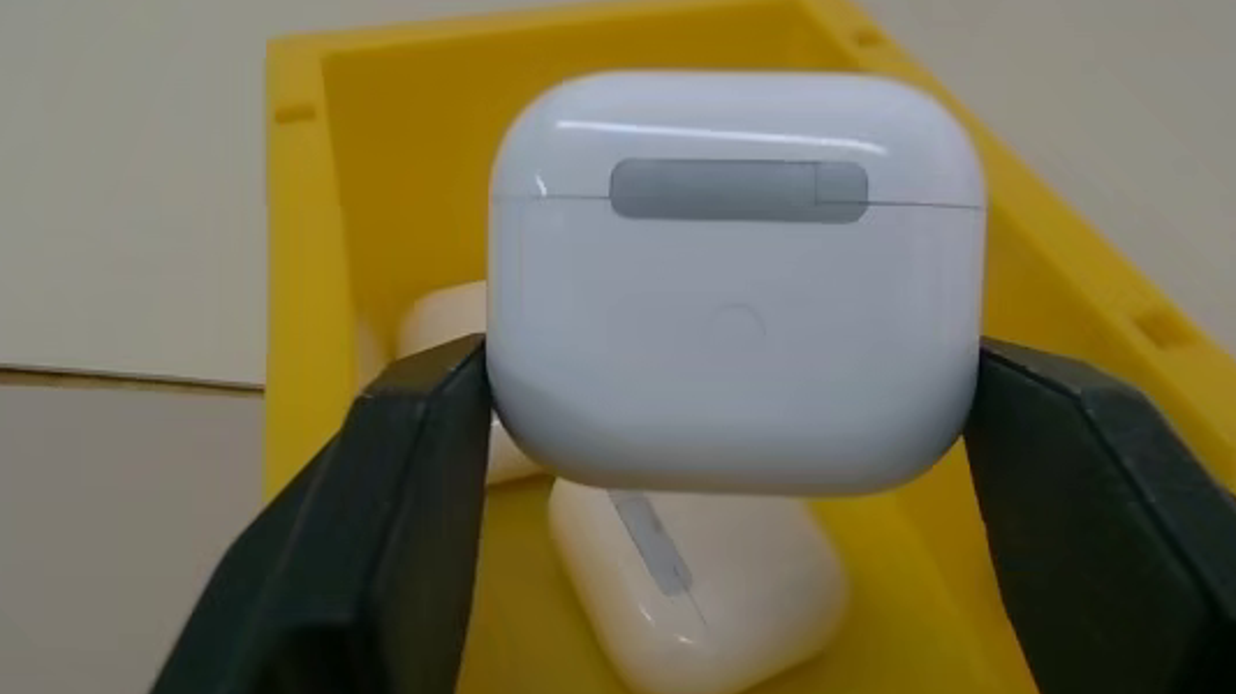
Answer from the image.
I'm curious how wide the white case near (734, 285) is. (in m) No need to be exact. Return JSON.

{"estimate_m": 0.05}

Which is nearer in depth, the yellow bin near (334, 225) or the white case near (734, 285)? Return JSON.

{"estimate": "white case"}

